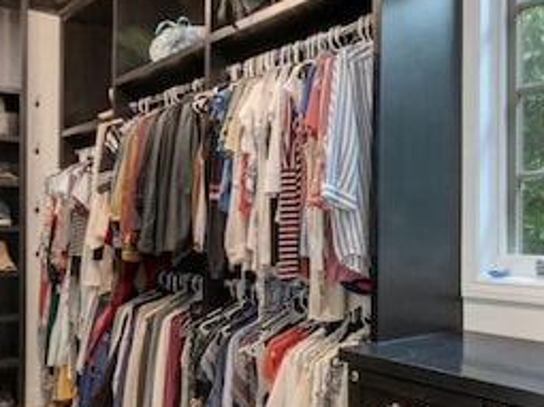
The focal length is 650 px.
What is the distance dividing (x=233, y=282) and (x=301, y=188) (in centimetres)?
91

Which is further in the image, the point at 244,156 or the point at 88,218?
the point at 88,218

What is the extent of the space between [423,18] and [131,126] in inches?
64.8

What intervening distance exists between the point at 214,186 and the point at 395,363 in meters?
1.15

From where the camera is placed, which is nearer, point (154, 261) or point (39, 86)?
point (154, 261)

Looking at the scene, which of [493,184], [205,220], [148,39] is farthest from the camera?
[148,39]

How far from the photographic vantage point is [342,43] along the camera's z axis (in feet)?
7.46

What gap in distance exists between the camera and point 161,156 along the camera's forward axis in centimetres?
287

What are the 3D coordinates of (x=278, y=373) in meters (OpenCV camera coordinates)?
(0.03, 0.56, 2.12)

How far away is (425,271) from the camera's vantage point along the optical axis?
2084 millimetres

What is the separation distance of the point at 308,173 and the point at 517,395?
39.3 inches

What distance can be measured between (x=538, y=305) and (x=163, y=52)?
2.17 m

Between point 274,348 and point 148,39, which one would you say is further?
point 148,39

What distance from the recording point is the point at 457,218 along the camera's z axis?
221 centimetres

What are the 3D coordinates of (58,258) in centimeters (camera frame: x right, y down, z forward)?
(-119, 33, 409)

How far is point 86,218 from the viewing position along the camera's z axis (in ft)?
12.8

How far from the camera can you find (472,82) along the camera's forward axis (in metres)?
2.22

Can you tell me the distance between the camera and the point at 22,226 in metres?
4.33

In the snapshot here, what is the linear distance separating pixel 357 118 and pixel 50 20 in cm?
319

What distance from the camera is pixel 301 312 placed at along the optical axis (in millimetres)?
2511

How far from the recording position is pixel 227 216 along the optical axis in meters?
2.49

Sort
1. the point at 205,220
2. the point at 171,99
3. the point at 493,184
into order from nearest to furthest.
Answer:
1. the point at 493,184
2. the point at 205,220
3. the point at 171,99

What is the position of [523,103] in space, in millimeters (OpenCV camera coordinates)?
(882, -356, 2165)
